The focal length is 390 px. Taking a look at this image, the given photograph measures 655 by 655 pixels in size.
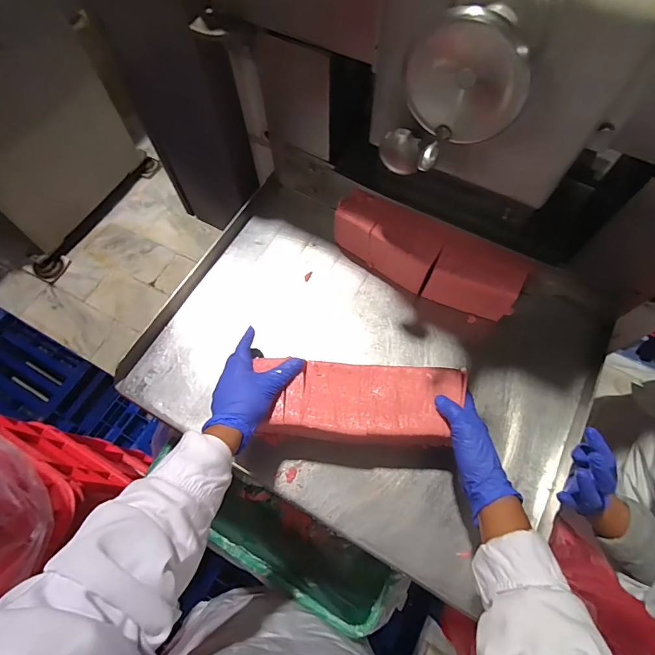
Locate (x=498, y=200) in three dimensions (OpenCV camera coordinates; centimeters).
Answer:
(23.0, -17.2, 53.2)

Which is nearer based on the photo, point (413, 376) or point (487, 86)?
point (487, 86)

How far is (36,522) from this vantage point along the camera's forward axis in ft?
1.511

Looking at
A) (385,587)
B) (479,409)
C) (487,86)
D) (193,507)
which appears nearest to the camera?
(487,86)

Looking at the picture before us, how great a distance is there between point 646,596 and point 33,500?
0.791 m

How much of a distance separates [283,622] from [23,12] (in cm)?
177.3

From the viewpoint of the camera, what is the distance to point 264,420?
0.488 meters

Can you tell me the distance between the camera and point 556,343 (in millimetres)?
605

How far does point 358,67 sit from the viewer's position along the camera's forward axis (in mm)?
504

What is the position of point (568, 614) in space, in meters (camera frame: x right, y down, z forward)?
(0.196, 0.234, 0.321)

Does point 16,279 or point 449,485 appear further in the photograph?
point 16,279

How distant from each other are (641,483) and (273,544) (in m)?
0.752

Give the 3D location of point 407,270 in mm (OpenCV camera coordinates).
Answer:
(125, -89, 614)

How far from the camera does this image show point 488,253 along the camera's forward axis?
22.49 inches

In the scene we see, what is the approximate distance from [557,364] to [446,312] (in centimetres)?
18.0

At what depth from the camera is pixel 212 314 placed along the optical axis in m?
0.635

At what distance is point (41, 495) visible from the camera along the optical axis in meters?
0.482

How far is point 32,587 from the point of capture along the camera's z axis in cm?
29.0

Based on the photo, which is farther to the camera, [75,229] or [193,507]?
[75,229]

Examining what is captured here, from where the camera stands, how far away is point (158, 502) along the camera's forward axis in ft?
1.168

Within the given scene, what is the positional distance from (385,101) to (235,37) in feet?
0.832

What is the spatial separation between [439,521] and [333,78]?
59.8 centimetres

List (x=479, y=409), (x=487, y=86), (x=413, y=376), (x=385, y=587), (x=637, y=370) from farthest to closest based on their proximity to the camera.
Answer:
1. (x=637, y=370)
2. (x=385, y=587)
3. (x=479, y=409)
4. (x=413, y=376)
5. (x=487, y=86)
